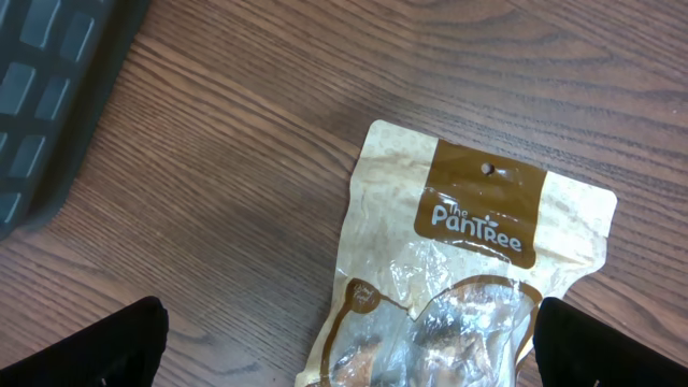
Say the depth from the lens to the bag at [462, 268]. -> 7.8 inches.
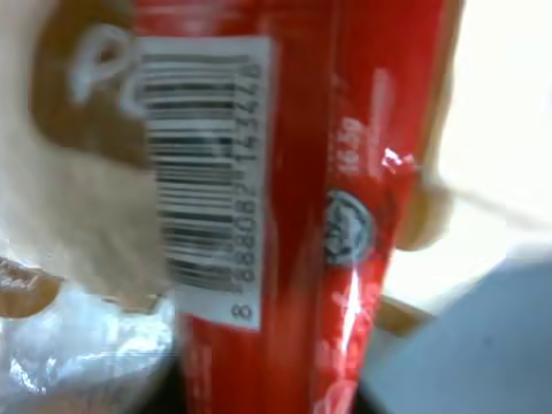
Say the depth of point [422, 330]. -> 4.3 inches.
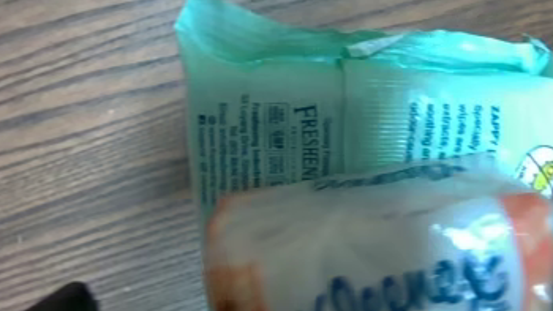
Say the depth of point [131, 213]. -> 8.1 inches.
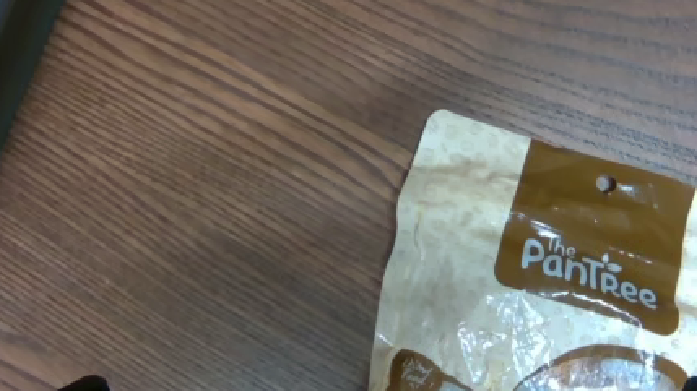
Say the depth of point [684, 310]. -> 7.3 inches.
